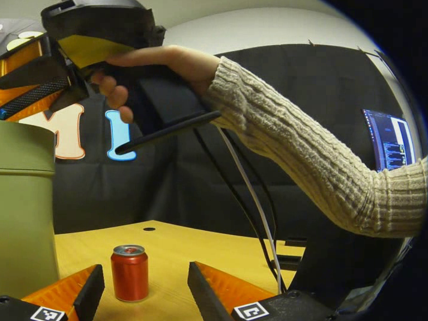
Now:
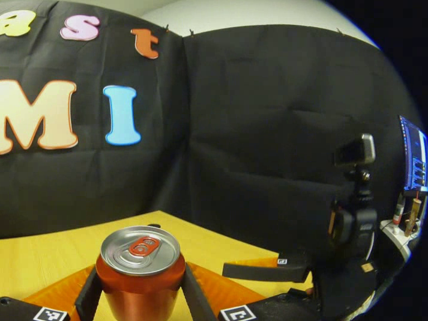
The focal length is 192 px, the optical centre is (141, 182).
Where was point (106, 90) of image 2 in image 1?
[108, 113]
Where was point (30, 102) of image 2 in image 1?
[47, 118]
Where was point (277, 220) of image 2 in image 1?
[260, 223]
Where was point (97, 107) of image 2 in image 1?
[100, 127]
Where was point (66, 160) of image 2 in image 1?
[75, 170]
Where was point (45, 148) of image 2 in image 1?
[58, 158]
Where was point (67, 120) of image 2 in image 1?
[76, 136]
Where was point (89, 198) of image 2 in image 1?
[92, 204]
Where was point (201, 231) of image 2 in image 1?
[190, 231]
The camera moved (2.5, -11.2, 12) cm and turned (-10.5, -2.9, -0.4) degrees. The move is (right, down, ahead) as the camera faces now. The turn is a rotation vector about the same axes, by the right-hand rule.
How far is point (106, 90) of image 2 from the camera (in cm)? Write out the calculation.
Same point in image 1: (108, 113)
Lens distortion: too large to triangulate
Depth by eye ≈ 67.3 cm
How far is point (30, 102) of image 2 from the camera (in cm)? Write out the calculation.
Same point in image 1: (47, 118)
Lens distortion: too large to triangulate
Depth by eye ≈ 51.4 cm
